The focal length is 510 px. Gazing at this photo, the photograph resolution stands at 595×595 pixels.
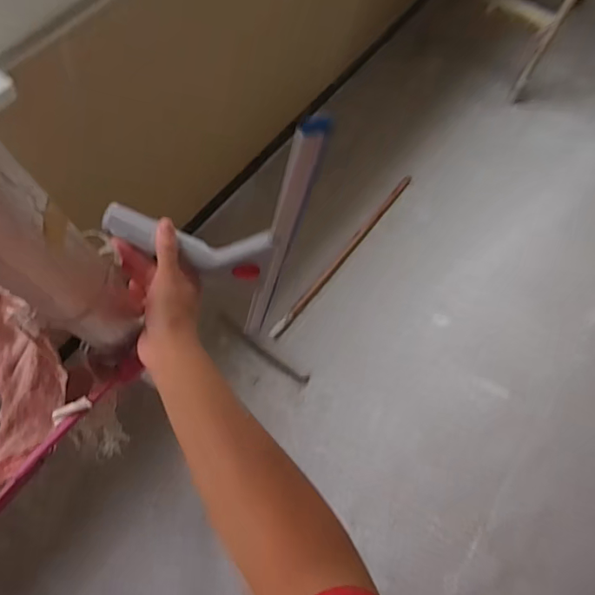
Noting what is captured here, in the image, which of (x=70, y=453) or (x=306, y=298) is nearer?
(x=70, y=453)

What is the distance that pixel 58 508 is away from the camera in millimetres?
1325

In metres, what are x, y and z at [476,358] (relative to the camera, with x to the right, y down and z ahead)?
(0.649, 0.242, 2.018)

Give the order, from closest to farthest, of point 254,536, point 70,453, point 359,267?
1. point 254,536
2. point 70,453
3. point 359,267

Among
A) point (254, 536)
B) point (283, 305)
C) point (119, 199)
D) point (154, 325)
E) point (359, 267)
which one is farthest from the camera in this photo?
point (359, 267)

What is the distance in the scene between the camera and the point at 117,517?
4.449 ft

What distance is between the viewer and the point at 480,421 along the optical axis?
188.8 centimetres

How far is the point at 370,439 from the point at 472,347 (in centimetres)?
52.7

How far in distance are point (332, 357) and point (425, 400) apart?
38.3cm

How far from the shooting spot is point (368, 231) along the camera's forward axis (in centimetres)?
221.4

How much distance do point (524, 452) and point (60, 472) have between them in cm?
164.4

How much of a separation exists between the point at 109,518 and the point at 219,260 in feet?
3.899

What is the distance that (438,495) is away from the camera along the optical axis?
69.94 inches

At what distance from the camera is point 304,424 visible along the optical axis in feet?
5.665

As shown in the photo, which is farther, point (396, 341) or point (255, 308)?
point (396, 341)

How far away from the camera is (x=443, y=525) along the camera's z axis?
5.648 feet

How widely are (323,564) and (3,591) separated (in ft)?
4.307

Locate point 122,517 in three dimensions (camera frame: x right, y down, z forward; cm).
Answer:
(-50.3, 63.5, 135.7)

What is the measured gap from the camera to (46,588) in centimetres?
125.0

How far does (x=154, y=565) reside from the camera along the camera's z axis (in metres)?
1.316

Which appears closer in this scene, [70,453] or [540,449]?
[70,453]

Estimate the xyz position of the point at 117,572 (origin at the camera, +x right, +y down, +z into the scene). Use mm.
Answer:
(-503, 777, 1305)

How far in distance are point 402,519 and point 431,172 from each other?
5.183 ft
